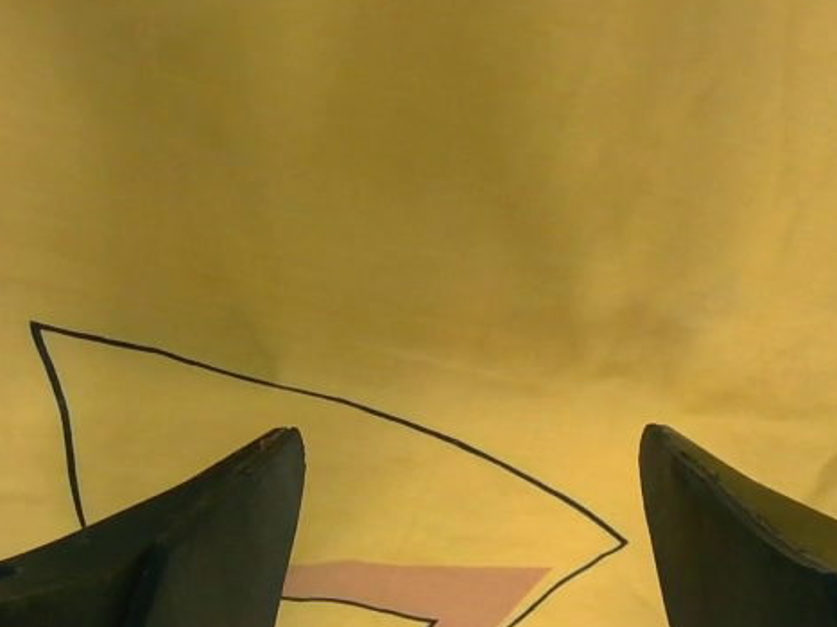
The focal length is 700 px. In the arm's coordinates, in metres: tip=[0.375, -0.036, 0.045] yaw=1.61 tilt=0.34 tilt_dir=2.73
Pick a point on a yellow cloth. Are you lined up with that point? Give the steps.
Yellow cloth: pixel (533, 190)
Where the gripper would land: (454, 376)
Error right in the image ≈ 0.017 m
Error up in the image ≈ 0.046 m
Image right, in the arm's axes = (cos(yaw), sin(yaw)) = (cos(1.61), sin(1.61)) = (-0.039, 0.999)
Image up, in the arm's axes = (-sin(yaw), cos(yaw)) = (-0.999, -0.039)
Move = error right × image right + error up × image up = 0.017 × (-0.039, 0.999) + 0.046 × (-0.999, -0.039) = (-0.047, 0.015) m
Goal = tip + move = (0.375, -0.036) + (-0.047, 0.015) = (0.328, -0.021) m
Length of the move = √((-0.047)² + 0.015²) = 0.049 m
Lined up (within 0.02 m)? 0.049 ≥ 0.02, so no
